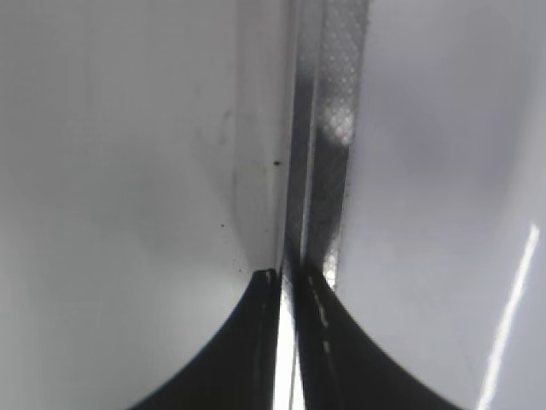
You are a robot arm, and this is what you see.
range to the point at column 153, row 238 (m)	0.11
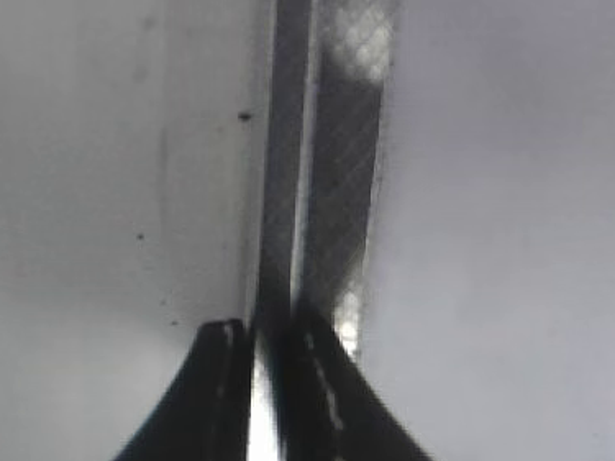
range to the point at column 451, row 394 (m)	0.13
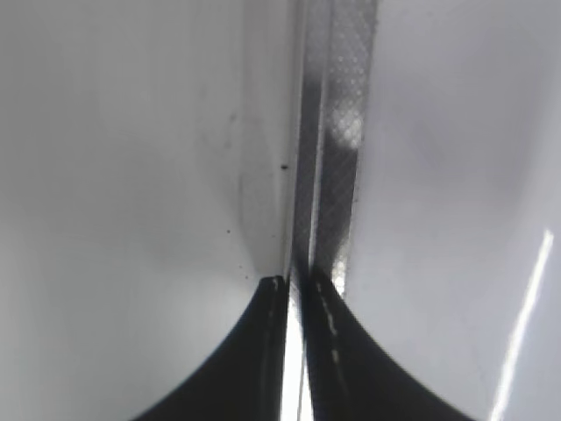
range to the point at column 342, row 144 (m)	0.11
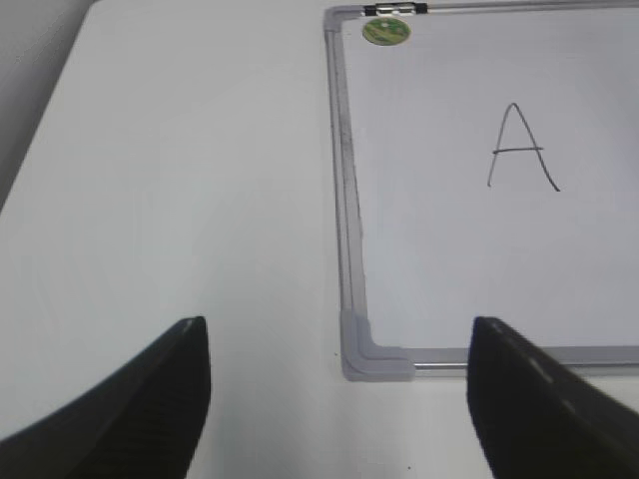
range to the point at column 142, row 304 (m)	0.38
